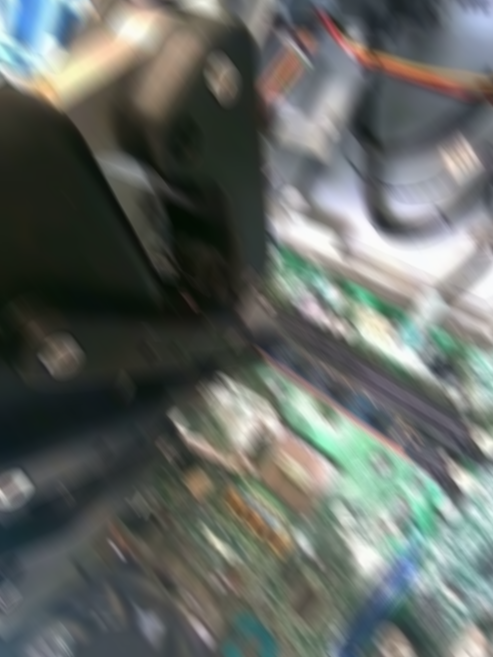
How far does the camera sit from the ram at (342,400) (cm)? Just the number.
14.5
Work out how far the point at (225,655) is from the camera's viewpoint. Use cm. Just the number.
24.2
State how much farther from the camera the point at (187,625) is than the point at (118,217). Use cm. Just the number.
16.6
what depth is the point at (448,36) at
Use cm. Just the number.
21.9
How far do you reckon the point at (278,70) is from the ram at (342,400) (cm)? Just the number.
20.2
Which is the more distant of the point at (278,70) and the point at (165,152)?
point at (278,70)
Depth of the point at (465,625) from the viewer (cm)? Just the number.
20.8
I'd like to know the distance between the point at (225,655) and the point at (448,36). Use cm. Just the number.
37.7
